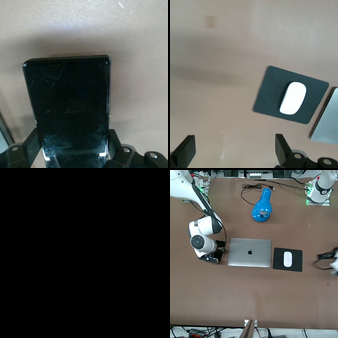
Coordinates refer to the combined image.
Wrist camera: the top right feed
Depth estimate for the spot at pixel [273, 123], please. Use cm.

47.5

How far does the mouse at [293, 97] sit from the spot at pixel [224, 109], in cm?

22.3

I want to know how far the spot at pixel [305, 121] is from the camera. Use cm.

48.3

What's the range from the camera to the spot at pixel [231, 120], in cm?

45.8

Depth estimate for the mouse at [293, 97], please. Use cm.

42.2

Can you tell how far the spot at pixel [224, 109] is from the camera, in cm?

44.0

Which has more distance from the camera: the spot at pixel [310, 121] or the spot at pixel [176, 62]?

spot at pixel [310, 121]

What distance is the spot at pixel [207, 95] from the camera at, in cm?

41.9

